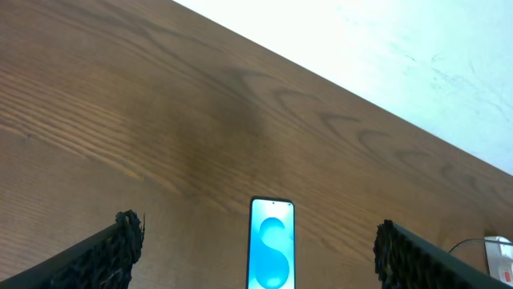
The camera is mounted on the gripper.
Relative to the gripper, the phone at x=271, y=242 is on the right.
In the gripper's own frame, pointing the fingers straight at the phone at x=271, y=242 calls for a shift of 0.020 metres to the right and 0.238 metres down.
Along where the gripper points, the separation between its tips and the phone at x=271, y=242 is 0.222 metres.
